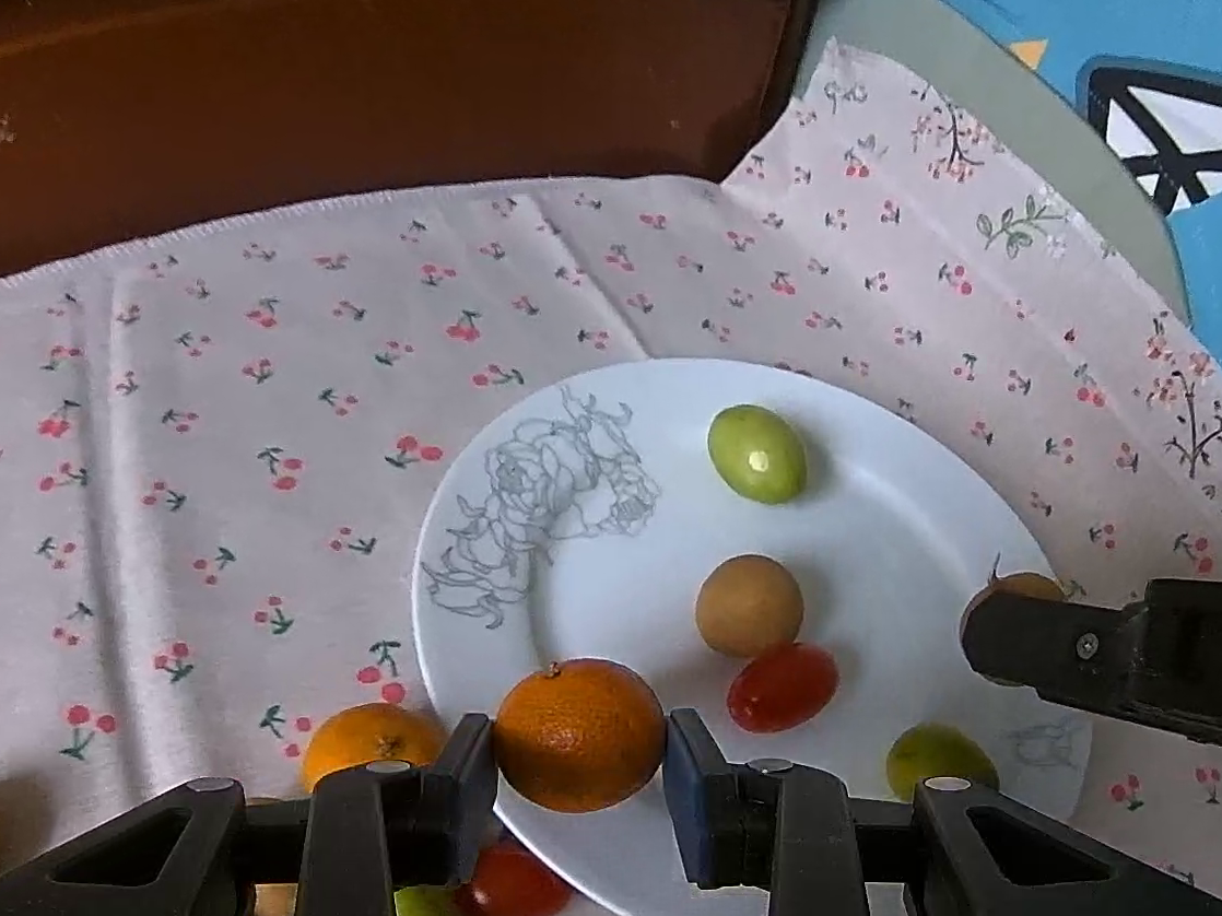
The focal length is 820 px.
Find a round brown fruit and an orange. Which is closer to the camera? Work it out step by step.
Round brown fruit: at (751, 600), depth ~ 20.8 cm
Orange: at (582, 728), depth ~ 14.2 cm
Compare the depths: 14.2 < 20.8
Closer: orange
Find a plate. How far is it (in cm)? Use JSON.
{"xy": [575, 531], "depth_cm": 24.0}
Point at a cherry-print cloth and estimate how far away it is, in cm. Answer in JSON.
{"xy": [66, 541], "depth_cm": 21.2}
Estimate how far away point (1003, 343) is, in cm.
31.6
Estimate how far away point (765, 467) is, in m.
0.25
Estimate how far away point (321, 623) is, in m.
0.21
